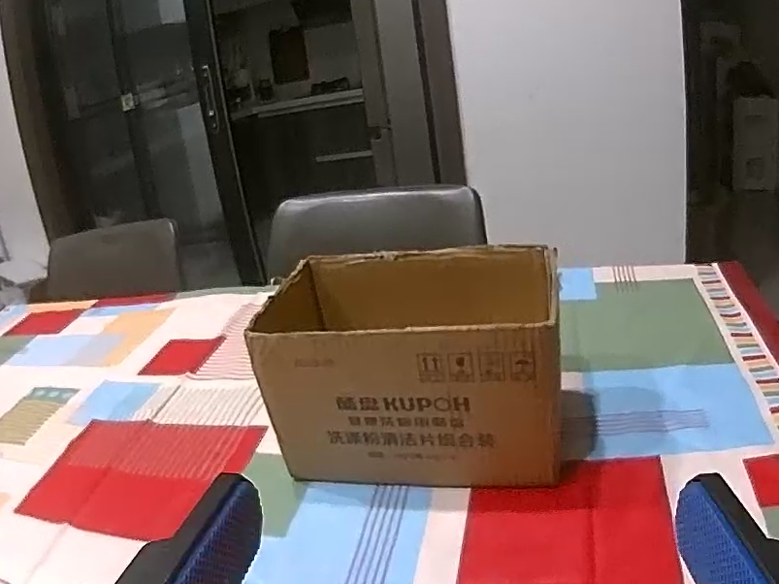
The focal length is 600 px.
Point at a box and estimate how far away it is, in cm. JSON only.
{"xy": [413, 366], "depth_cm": 42.0}
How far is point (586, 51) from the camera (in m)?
1.40
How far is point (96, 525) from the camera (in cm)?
45.3
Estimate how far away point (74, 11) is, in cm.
154.5
